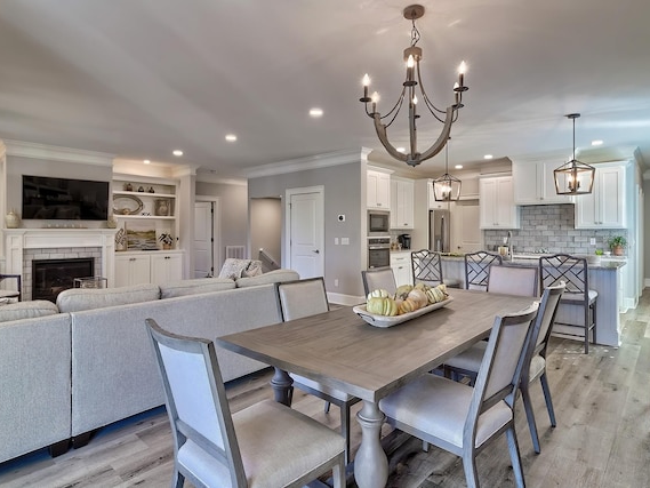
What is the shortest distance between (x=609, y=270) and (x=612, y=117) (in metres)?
1.71

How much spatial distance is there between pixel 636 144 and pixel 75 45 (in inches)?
274

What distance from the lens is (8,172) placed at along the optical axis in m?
5.50

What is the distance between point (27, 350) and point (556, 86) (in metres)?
4.33

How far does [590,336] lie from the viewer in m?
4.22

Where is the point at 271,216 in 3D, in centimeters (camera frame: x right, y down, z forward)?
(-125, -64, 867)

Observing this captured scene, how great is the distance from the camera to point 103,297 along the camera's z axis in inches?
91.9

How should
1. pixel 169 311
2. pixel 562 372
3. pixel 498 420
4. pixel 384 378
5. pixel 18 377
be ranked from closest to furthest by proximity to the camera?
pixel 384 378, pixel 498 420, pixel 18 377, pixel 169 311, pixel 562 372

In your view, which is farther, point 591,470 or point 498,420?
point 591,470

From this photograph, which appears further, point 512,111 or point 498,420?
point 512,111

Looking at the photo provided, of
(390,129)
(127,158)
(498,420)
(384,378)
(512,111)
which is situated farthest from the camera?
(127,158)

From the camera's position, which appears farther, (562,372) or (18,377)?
(562,372)

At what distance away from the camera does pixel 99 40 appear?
2.53 m

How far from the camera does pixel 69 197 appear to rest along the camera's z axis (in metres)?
6.03

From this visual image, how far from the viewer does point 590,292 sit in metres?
4.07

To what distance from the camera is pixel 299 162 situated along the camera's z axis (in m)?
6.84

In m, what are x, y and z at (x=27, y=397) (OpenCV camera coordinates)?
(-1.56, 0.80, 1.96)

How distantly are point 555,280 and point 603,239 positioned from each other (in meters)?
2.89

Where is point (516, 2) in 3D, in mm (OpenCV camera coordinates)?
(1094, -1374, 2125)

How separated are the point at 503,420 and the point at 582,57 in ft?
8.85

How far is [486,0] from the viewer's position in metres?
2.10

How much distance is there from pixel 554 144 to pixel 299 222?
14.0 feet

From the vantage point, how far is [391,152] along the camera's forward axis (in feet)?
8.17
